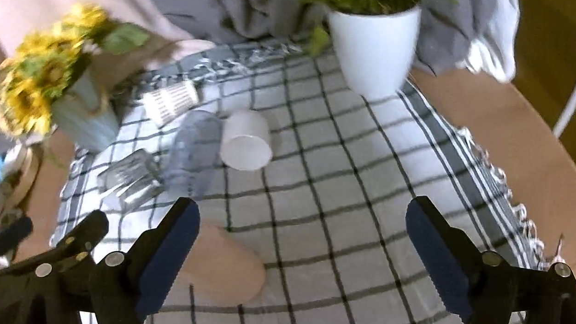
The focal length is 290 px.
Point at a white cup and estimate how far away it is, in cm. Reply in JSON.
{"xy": [245, 139], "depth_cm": 36.2}
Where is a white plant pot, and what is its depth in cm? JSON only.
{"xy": [376, 47], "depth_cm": 37.8}
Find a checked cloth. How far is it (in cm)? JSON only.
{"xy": [348, 320], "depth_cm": 24.0}
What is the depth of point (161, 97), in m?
0.463
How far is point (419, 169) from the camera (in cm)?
35.3
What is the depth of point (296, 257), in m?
0.301
